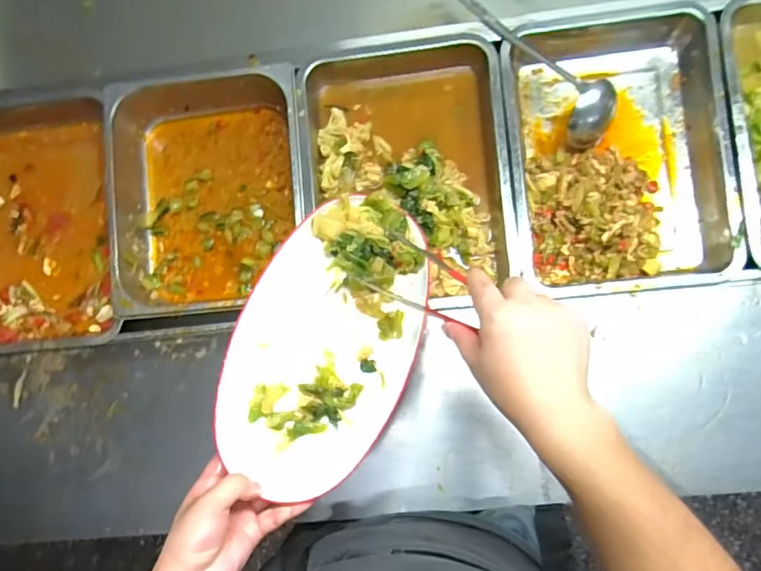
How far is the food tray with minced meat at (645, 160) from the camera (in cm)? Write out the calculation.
Endpoints: (603, 17), (636, 291)
Actual span ≈ 34.4 cm
Apparent span = √((636 - 603)² + (291 - 17)²) = 276 px
Focal length ≈ 500 px
Distance from the camera = focal length · actual span / apparent span = 500 · 34.4 / 276 = 62.3 cm
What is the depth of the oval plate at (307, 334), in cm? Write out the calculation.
Endpoints: (334, 201), (274, 503)
Actual span ≈ 32.2 cm
Apparent span = √((334 - 274)² + (503 - 201)²) = 308 px
Distance from the camera = focal length · actual span / apparent span = 500 · 32.2 / 308 = 52.3 cm
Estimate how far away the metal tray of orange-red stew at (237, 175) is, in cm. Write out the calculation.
Endpoints: (205, 77), (205, 308)
Actual span ≈ 31.1 cm
Apparent span = 308 - 77 = 231 px
Distance from the camera = focal length · actual span / apparent span = 500 · 31.1 / 231 = 67.3 cm
